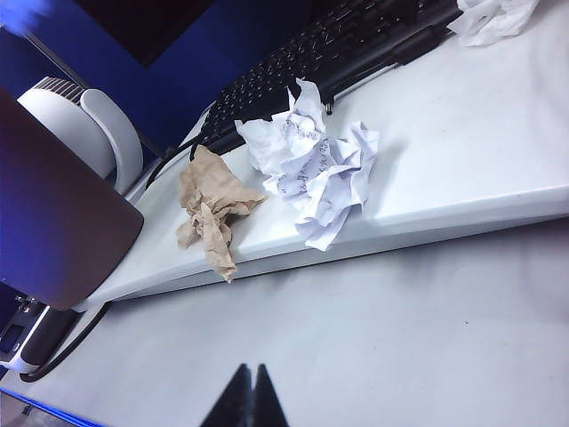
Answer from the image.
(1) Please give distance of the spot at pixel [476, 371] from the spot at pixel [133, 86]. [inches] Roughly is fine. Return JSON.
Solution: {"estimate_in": 35}
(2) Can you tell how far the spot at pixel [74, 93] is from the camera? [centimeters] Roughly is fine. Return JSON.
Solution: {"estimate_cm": 72}
